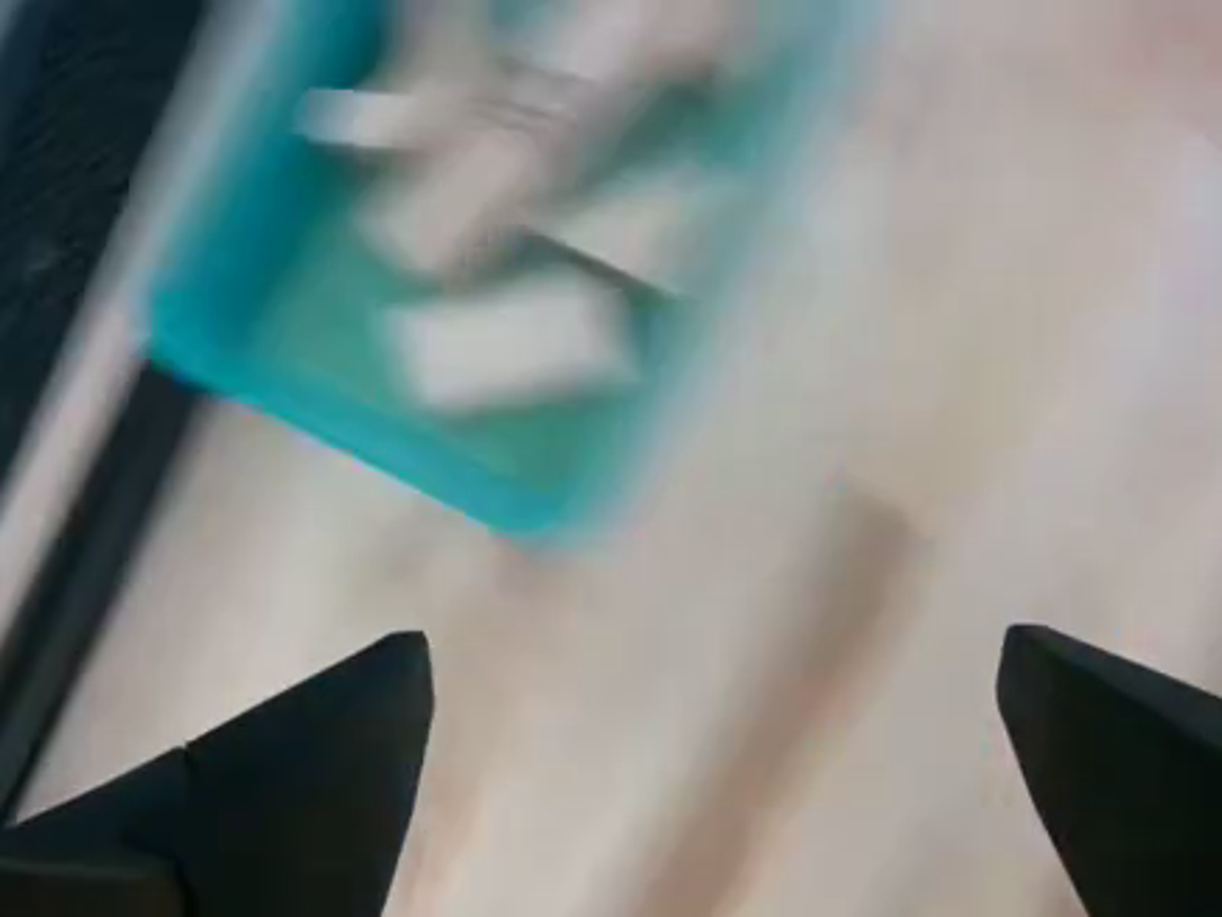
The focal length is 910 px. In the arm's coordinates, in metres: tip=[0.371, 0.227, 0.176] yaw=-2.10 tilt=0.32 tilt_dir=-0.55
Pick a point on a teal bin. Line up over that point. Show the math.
Teal bin: at (276, 293)
Going straight down, the gripper lands at: (663, 560)
Error right in the picture ≈ -0.110 m
Error up in the picture ≈ 0.078 m
Picture right, in the arm's axes = (cos(yaw), sin(yaw)) = (cos(-2.10), sin(-2.10)) = (-0.505, -0.863)
Picture up, in the arm's axes = (-sin(yaw), cos(yaw)) = (0.863, -0.505)
Move = error right × picture right + error up × picture up = -0.110 × (-0.505, -0.863) + 0.078 × (0.863, -0.505) = (0.123, 0.056) m
Target = tip + move = (0.371, 0.227) + (0.123, 0.056) = (0.494, 0.283) m
Length of the move = √(0.123² + 0.056²) = 0.135 m
Lined up before the move (within 0.02 m)? 0.135 ≥ 0.02, so no
